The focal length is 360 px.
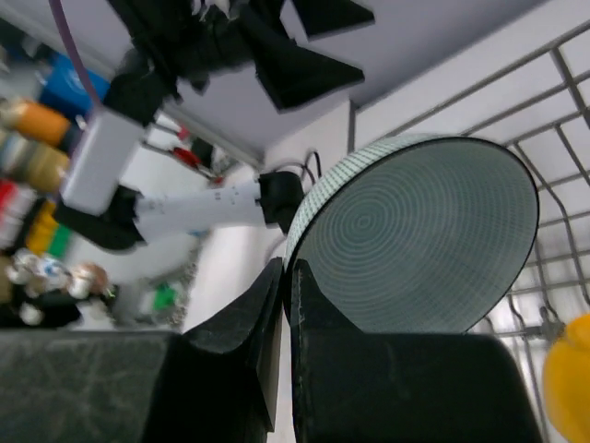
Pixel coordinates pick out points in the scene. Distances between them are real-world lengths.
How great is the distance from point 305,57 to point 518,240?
235mm

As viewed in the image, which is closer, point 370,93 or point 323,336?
point 323,336

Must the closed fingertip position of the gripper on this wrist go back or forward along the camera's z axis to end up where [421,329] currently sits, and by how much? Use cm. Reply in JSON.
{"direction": "forward", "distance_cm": 3.8}

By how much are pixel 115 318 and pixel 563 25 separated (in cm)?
121.0

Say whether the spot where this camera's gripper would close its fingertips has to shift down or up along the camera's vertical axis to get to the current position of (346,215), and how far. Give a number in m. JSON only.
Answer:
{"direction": "up", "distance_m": 0.021}

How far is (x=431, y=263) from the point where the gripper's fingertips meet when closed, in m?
0.085

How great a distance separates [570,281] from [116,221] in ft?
1.868

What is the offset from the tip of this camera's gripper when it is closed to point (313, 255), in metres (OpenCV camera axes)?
(0.011, -0.002, 0.021)

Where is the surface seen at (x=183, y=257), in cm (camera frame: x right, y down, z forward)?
(-33.2, 10.7, 101.4)

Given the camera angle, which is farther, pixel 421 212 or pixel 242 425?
pixel 421 212

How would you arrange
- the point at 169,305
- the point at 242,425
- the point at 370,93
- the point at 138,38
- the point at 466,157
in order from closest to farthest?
1. the point at 242,425
2. the point at 466,157
3. the point at 138,38
4. the point at 370,93
5. the point at 169,305

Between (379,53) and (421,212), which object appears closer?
(421,212)

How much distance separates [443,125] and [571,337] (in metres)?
0.388

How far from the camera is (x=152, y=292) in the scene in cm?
110.6

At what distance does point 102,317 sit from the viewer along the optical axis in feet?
3.621

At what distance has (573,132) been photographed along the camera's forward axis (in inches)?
16.26

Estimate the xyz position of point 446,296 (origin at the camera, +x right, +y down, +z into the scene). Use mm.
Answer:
(75, 40, 187)

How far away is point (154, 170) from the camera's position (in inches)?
67.52

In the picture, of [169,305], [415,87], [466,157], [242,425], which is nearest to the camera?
[242,425]

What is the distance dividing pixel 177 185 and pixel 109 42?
744 mm

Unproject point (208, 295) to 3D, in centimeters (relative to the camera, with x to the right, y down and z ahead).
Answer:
(-22.3, 18.1, 86.4)

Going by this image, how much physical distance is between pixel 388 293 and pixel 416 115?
0.493 meters

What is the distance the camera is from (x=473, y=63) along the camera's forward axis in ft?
1.862

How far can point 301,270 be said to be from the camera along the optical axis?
123 mm

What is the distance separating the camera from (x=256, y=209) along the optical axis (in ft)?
1.827

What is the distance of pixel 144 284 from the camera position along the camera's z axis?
112.5cm

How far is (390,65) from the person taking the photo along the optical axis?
687 mm
